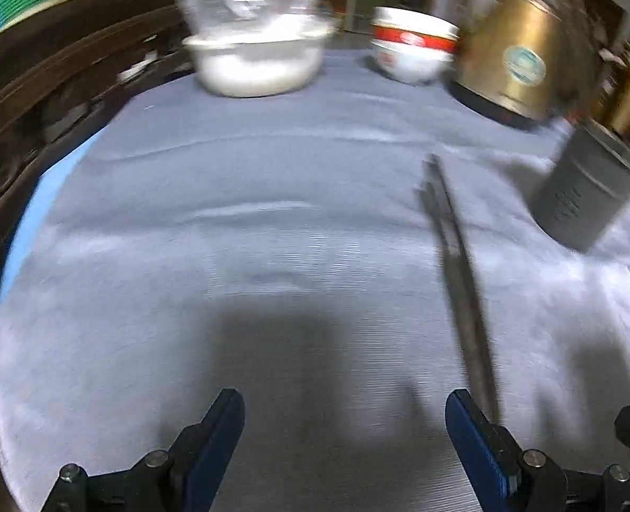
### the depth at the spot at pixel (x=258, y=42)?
around 11.3 inches

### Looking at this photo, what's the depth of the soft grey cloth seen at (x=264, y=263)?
around 7.5 inches

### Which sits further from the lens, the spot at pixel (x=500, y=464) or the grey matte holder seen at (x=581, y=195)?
the grey matte holder seen at (x=581, y=195)

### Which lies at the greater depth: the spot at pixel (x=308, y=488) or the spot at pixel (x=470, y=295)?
the spot at pixel (x=470, y=295)

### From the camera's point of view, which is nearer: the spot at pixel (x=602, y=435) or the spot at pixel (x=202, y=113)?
the spot at pixel (x=602, y=435)

